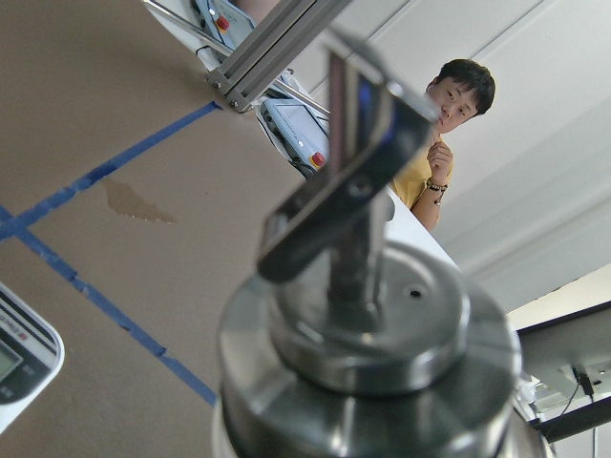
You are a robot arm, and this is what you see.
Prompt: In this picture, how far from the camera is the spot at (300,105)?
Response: About 1079 millimetres.

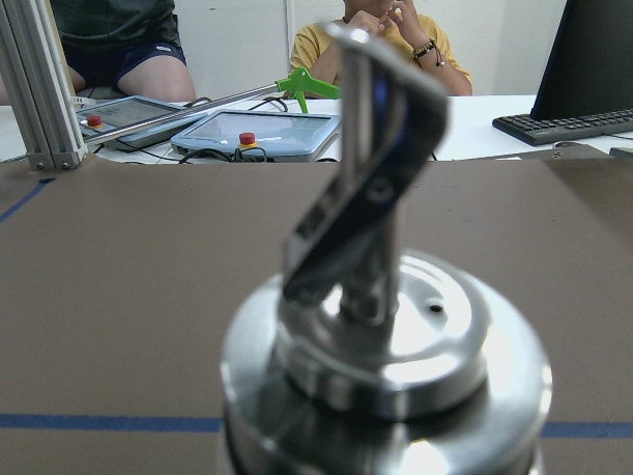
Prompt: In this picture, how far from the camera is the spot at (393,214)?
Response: About 120 millimetres.

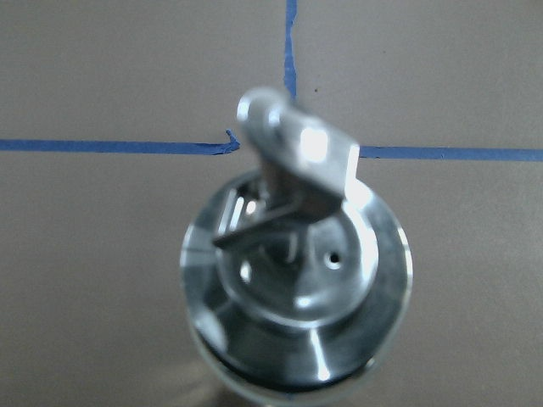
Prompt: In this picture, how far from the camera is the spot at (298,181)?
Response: About 91 millimetres.

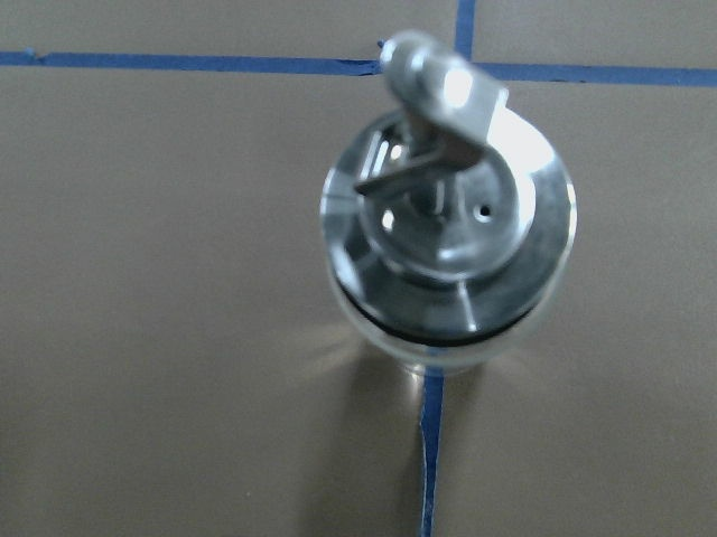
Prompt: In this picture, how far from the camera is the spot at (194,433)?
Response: About 246 millimetres.

